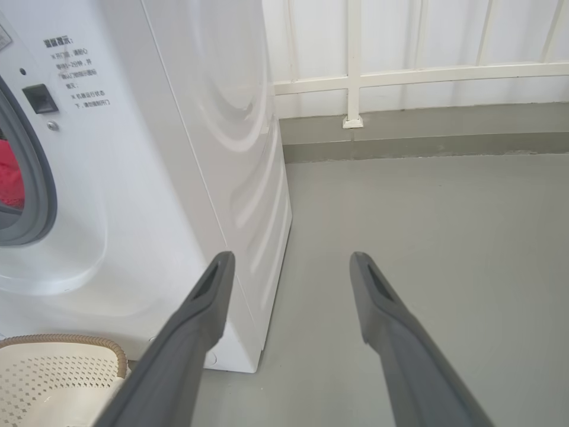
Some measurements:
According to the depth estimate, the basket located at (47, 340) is 43.4 cm from the camera.
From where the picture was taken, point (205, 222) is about 29.7 cm away.
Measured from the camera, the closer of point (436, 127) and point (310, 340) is point (310, 340).
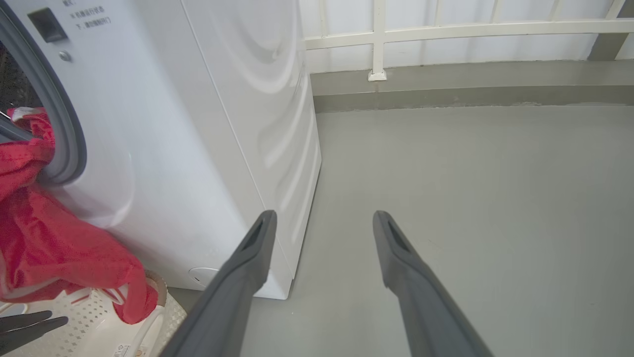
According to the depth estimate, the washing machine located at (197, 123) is 19.9 cm from the camera.
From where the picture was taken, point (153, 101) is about 18.0 cm away.
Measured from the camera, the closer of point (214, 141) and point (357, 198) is point (214, 141).
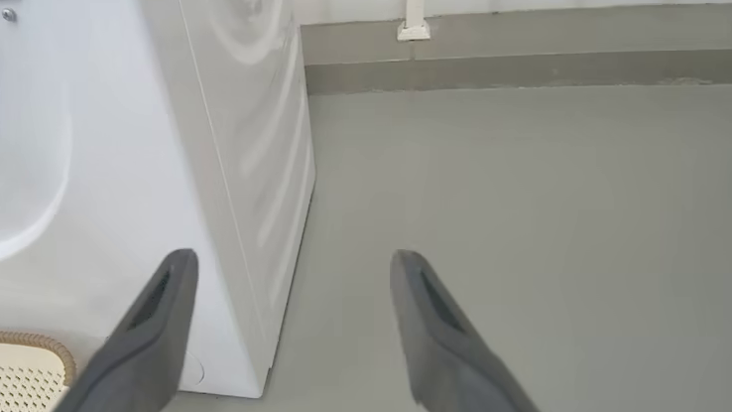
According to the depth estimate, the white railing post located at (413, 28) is 107.8 cm from the camera.
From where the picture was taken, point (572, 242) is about 70.7 cm away.
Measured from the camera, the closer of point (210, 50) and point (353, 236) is point (210, 50).
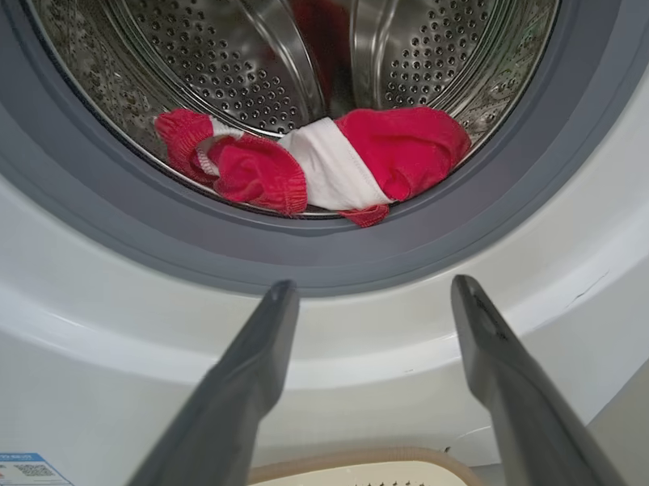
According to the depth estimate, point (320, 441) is 35.5 cm from the camera.
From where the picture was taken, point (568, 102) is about 18.4 cm away.
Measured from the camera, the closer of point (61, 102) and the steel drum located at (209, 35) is point (61, 102).
